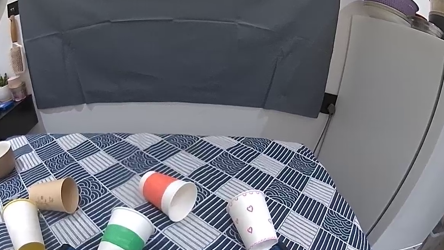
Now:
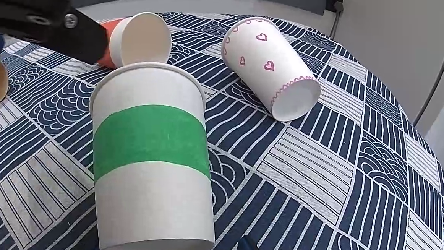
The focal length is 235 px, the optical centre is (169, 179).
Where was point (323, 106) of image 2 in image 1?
[285, 238]
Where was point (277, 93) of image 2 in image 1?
[251, 246]
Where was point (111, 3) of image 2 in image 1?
[139, 104]
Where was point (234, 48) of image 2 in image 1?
[233, 211]
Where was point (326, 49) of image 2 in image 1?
[307, 172]
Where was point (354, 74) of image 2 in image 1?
[322, 198]
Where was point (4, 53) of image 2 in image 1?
[56, 145]
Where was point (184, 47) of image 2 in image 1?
[203, 188]
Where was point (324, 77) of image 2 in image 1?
[295, 209]
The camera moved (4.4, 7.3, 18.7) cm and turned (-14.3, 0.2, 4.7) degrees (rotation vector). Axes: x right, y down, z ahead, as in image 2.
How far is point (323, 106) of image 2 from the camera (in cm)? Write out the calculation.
Match in image 1: (285, 238)
Lens distortion: too large to triangulate
Estimated depth ≈ 21.0 cm
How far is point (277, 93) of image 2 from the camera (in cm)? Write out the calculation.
Match in image 1: (251, 246)
Lens distortion: too large to triangulate
Estimated depth ≈ 16.2 cm
